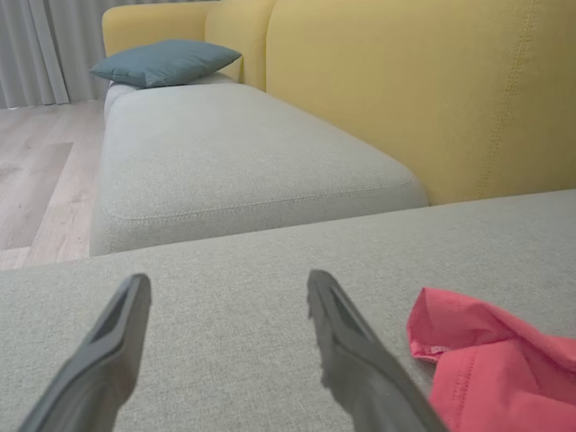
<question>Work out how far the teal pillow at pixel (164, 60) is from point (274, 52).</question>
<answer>0.45 m</answer>
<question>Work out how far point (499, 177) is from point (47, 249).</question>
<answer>1.12 m</answer>
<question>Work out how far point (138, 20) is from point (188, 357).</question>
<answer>2.73 m</answer>
